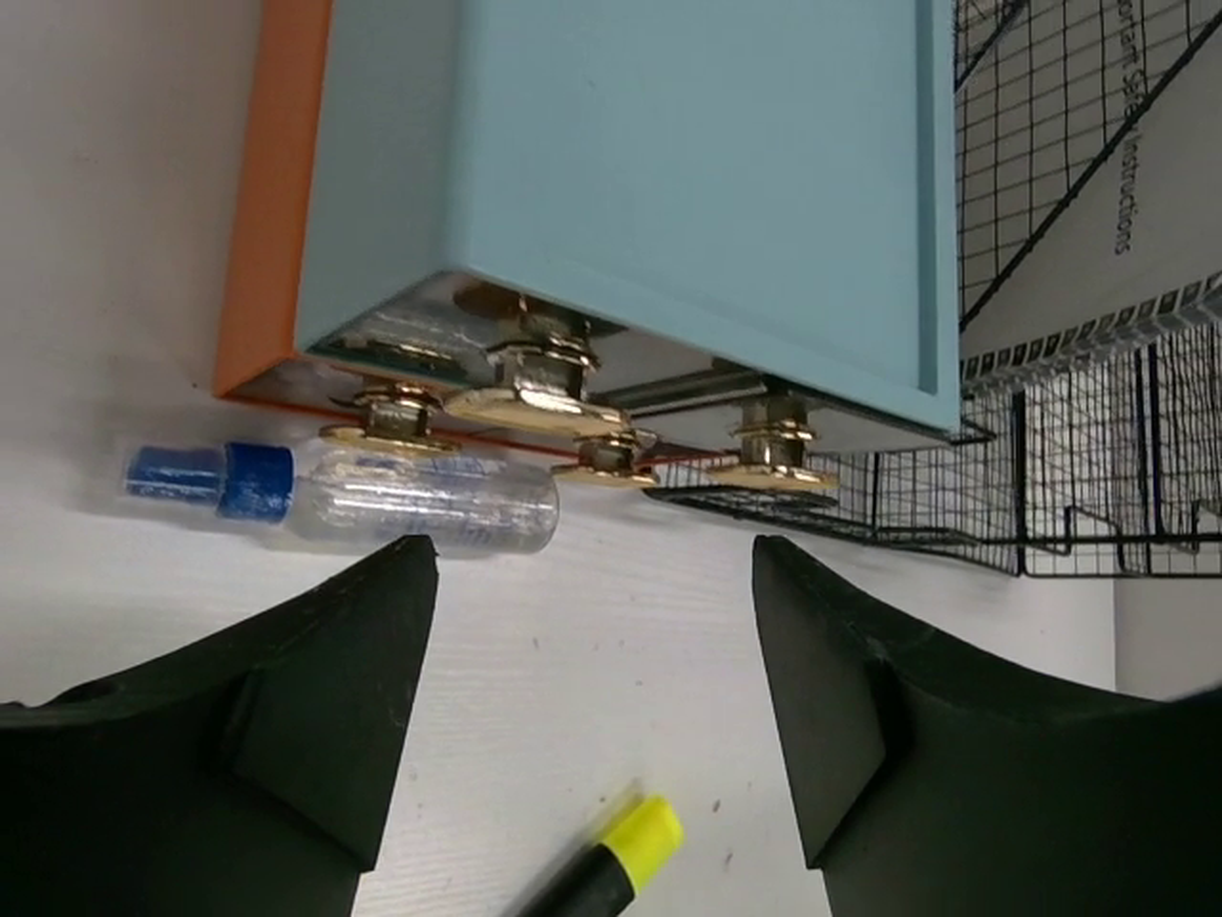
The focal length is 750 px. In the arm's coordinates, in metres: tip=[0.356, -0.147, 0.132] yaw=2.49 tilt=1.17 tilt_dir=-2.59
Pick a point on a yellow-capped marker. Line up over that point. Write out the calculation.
Yellow-capped marker: pixel (613, 870)
Spot straight below the gripper: (350, 561)
Error right in the picture ≈ 0.103 m
Error up in the picture ≈ -0.117 m
Picture right, in the arm's axes = (cos(yaw), sin(yaw)) = (cos(2.49), sin(2.49)) = (-0.795, 0.606)
Picture up, in the arm's axes = (-sin(yaw), cos(yaw)) = (-0.606, -0.795)
Move = error right × picture right + error up × picture up = 0.103 × (-0.795, 0.606) + (-0.117) × (-0.606, -0.795) = (-0.011, 0.155) m
Target = tip + move = (0.356, -0.147) + (-0.011, 0.155) = (0.345, 0.008) m
Distance to move = √((-0.011)² + 0.155²) = 0.155 m
Lined up to begin with (within 0.02 m)? 0.155 ≥ 0.02, so no
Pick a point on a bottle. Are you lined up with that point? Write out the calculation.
Bottle: pixel (325, 491)
Spot straight below the gripper: (350, 561)
Error right in the picture ≈ -0.017 m
Error up in the picture ≈ 0.020 m
Picture right, in the arm's axes = (cos(yaw), sin(yaw)) = (cos(2.49), sin(2.49)) = (-0.795, 0.606)
Picture up, in the arm's axes = (-sin(yaw), cos(yaw)) = (-0.606, -0.795)
Move = error right × picture right + error up × picture up = -0.017 × (-0.795, 0.606) + 0.020 × (-0.606, -0.795) = (0.001, -0.026) m
Target = tip + move = (0.356, -0.147) + (0.001, -0.026) = (0.357, -0.173) m
Distance to move = √(0.001² + (-0.026)²) = 0.026 m
Lined up (within 0.02 m)? 0.026 ≥ 0.02, so no
